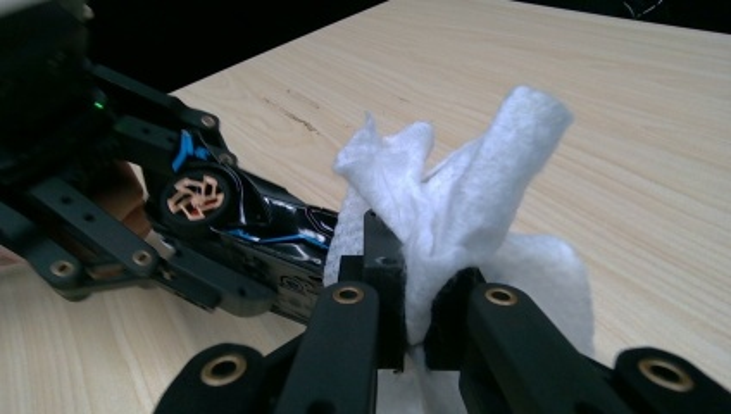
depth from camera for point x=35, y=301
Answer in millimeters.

225 millimeters

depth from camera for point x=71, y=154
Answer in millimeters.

142 millimeters

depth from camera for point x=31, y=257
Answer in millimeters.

119 millimeters

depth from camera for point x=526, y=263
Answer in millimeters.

94 millimeters

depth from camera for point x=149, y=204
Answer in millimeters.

166 millimeters

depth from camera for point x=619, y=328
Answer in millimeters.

165 millimeters

